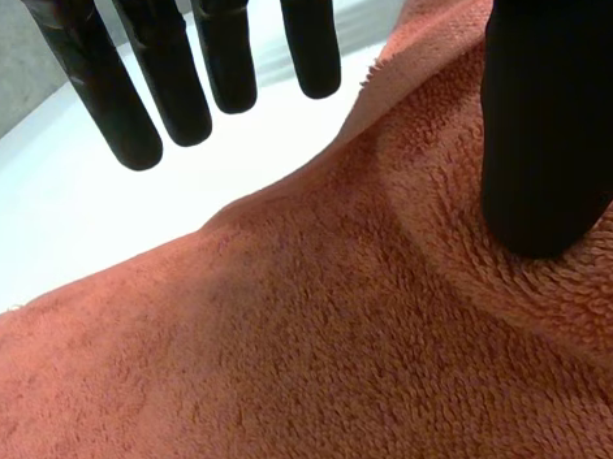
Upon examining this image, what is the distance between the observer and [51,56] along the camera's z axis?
794 millimetres

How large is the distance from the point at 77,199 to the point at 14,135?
372mm

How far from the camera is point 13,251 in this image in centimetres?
35.3

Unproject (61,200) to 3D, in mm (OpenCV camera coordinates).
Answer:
(-187, -22, 388)

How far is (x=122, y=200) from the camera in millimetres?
334

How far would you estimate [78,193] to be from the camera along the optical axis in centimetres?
38.2

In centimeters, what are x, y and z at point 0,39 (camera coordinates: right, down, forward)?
(-44.3, -27.5, 72.5)

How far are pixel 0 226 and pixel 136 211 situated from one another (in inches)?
6.57

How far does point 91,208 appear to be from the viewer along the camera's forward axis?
348 mm

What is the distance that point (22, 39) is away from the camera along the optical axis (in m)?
0.75

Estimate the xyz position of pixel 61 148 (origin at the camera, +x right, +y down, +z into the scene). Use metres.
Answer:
(-0.242, -0.080, 0.500)

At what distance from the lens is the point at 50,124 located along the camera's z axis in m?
0.62

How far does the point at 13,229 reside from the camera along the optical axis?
38.7 centimetres

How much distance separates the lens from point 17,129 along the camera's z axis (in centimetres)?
69.8
